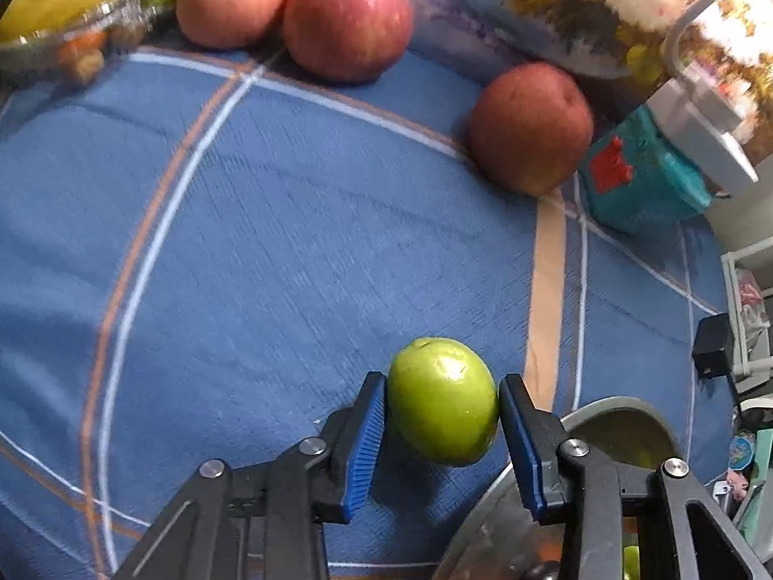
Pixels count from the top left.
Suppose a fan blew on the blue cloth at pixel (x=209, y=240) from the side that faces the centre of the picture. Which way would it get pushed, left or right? Left
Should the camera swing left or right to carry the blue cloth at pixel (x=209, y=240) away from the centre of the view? Right
